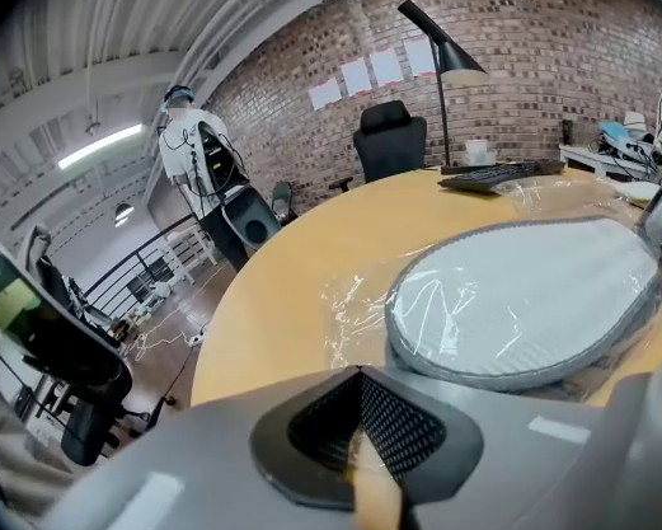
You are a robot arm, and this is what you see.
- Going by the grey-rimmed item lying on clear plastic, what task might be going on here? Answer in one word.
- Packing
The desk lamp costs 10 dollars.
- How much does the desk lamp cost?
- The desk lamp costs 10 dollars.
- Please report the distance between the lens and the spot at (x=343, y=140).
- About 65.7 in from the camera.
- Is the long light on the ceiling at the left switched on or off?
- switched on
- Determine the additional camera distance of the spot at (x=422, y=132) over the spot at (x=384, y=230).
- Approximately 30.3 in.
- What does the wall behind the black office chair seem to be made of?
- The wall seems to be made of bricks.
